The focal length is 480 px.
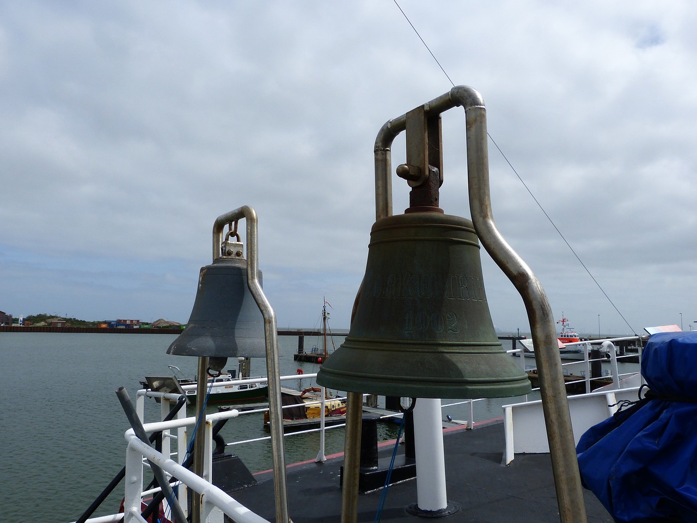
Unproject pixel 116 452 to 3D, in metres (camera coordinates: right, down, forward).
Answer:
(-9.64, 7.96, 19.89)

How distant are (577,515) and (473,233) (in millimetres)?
942

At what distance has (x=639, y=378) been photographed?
9.94 m

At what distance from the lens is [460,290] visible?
165 cm

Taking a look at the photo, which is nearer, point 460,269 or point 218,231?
point 460,269

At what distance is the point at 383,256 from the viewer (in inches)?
70.1

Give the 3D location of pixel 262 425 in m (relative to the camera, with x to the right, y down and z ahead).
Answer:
(-4.79, 9.13, 26.69)

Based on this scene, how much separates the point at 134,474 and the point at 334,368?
7.46ft

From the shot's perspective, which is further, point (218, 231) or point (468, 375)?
point (218, 231)

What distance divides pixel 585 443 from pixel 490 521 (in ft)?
9.04

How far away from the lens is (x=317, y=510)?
450cm

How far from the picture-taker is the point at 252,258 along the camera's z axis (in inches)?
113

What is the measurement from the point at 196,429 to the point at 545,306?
9.73ft

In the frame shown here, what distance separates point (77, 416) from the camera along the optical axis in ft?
88.8

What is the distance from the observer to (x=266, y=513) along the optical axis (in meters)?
4.45

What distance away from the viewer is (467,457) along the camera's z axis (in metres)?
6.01

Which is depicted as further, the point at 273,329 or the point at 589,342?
the point at 589,342

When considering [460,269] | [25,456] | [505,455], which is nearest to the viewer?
[460,269]

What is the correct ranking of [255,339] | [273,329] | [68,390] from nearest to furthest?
[273,329] → [255,339] → [68,390]

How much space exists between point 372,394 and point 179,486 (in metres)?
4.09

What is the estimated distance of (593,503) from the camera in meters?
4.36

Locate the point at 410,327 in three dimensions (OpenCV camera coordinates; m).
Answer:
(0.21, 0.22, 1.59)

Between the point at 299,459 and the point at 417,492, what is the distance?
1694cm
